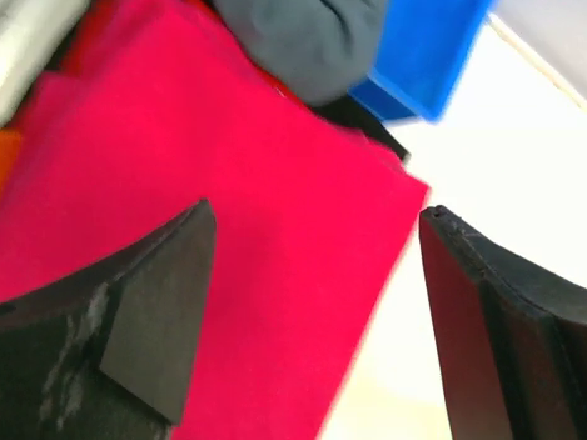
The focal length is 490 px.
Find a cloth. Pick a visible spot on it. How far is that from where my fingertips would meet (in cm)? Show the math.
Where the fingertips would meet: pixel (318, 215), depth ≈ 14.9 cm
Cloth: pixel (168, 121), depth ≈ 28.1 cm
Ahead = object depth − fingertip depth = 28.1 − 14.9 = 13.2 cm
Right of the fingertips ≈ -9.2 cm
Down from the fingertips ≈ -3.7 cm
Straight-line distance = √(ahead² + right² + down²) = √(13.2² + (-9.2)² + (-3.7)²) = 16.5 cm
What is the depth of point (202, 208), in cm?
13.9
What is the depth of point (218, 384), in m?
0.297
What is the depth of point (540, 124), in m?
0.593
